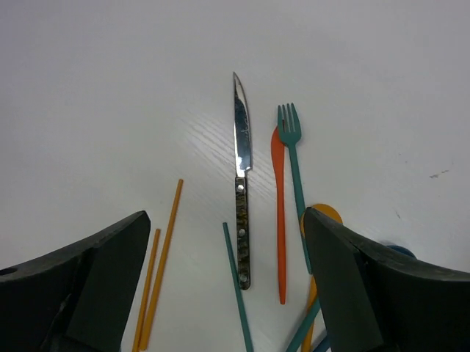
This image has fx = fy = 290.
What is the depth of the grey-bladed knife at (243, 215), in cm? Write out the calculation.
Physical span ≈ 21.7 cm
Endpoints: (241, 86), (245, 289)
Span in pixels = √((245 − 241)² + (289 − 86)²) = 203 px
Depth = focal length × physical span ÷ span in pixels = 290 × 21.7 ÷ 203 = 31.0 cm
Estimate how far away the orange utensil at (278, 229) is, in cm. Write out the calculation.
Physical span ≈ 17.2 cm
Endpoints: (277, 131), (279, 301)
Span in pixels = √((279 − 277)² + (301 − 131)²) = 170 px
Depth = focal length × physical span ÷ span in pixels = 290 × 17.2 ÷ 170 = 29.3 cm
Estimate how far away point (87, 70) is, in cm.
37.3
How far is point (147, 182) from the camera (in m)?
0.33
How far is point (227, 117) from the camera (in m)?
0.32
